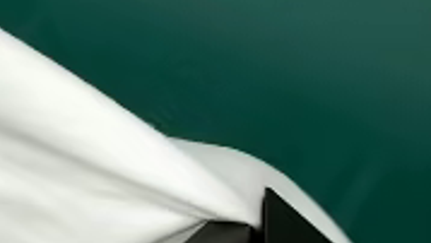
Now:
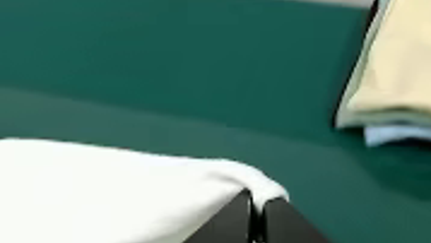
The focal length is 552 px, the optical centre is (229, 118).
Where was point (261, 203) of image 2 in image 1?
on the gripper
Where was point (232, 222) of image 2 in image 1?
on the gripper
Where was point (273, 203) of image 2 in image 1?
on the gripper
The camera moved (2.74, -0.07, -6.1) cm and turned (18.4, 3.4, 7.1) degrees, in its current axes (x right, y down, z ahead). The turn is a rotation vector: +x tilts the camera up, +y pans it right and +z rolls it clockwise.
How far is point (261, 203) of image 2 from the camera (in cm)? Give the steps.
Match in image 1: it moves with the camera, so can't triangulate
Depth ≈ 15.2 cm
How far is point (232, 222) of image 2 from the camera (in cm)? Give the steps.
Match in image 1: it moves with the camera, so can't triangulate
Depth ≈ 13.7 cm
